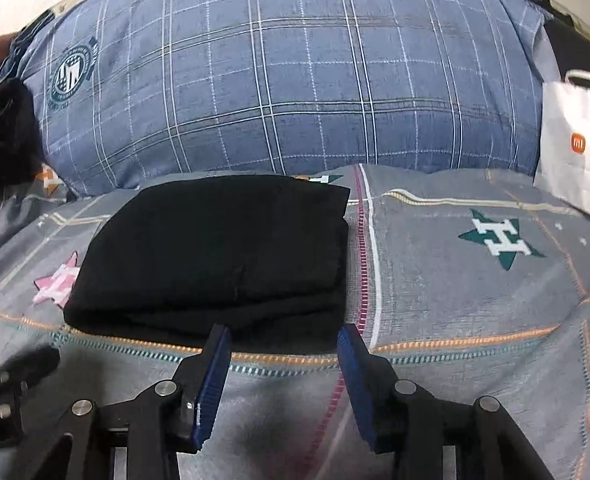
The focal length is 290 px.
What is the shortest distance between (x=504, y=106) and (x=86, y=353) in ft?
2.27

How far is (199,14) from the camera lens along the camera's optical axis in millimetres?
374

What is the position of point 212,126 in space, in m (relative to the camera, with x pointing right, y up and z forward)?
(-0.132, 0.186, 0.438)

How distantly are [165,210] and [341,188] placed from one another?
152 mm

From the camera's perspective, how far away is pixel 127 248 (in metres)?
0.20

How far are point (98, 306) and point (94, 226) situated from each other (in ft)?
0.70

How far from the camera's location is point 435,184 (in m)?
0.37

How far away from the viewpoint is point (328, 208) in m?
0.23

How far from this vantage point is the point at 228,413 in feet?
0.47

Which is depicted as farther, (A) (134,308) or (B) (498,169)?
(B) (498,169)

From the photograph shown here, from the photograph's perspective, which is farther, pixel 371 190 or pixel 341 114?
pixel 341 114

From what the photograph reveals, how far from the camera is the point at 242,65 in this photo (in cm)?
40.6

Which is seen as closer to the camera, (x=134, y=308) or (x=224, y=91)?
(x=134, y=308)

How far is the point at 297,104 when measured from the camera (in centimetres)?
42.7

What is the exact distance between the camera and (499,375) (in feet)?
0.47

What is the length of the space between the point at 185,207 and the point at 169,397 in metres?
0.18

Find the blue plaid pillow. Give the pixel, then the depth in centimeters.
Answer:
(277, 64), 40.6 centimeters

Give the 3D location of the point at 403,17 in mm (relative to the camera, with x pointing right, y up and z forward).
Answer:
(191, 385, 370)

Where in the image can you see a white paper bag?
(580, 149)
